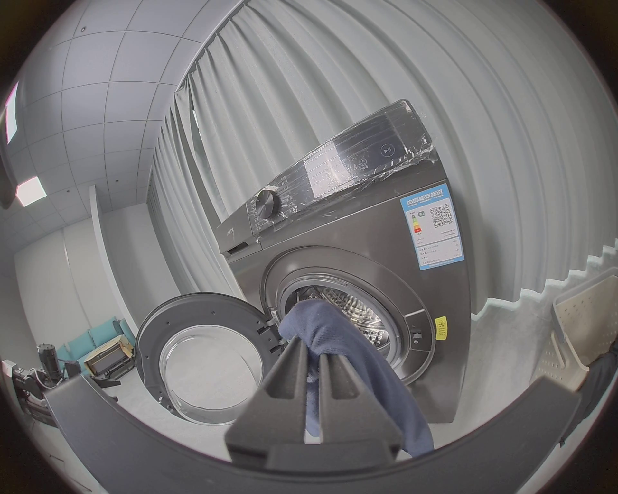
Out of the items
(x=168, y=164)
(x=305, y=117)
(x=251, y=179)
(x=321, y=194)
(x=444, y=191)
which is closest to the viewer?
(x=444, y=191)

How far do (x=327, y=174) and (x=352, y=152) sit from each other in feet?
0.169

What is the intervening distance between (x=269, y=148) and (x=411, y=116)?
0.913 meters

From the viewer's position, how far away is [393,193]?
0.690 ft

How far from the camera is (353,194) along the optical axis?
0.783 ft

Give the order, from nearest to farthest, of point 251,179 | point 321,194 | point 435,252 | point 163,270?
point 435,252
point 321,194
point 251,179
point 163,270

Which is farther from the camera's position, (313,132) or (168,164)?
(168,164)

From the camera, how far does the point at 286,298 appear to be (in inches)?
16.41

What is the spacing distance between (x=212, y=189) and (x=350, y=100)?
4.018ft

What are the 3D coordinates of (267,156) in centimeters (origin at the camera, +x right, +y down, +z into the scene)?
(-25.2, -53.7, 91.4)

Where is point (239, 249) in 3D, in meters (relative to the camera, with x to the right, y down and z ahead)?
(-0.202, 0.008, 0.456)

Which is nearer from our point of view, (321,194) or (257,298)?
(321,194)

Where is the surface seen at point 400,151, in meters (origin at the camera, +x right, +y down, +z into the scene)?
(0.116, -0.121, 0.180)

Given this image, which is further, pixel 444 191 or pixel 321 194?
pixel 321 194

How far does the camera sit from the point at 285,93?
75.9 cm

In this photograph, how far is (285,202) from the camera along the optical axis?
306mm

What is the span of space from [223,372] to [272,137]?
1141mm

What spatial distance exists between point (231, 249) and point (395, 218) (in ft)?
1.445

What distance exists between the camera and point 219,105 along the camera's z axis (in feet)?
3.195

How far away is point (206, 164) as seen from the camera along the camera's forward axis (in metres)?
1.259

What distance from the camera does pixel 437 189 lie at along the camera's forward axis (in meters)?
0.178

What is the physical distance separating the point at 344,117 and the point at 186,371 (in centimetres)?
115.4

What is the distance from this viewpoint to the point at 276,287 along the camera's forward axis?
1.430 ft
